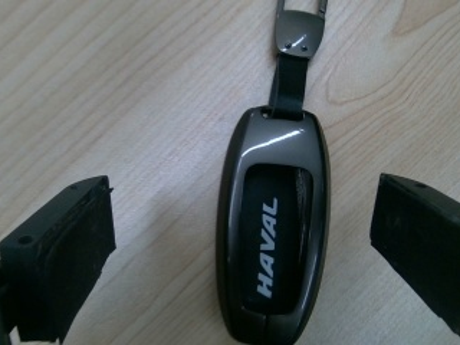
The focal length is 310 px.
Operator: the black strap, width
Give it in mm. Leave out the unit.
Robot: 13
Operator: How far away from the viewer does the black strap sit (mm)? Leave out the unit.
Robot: 123
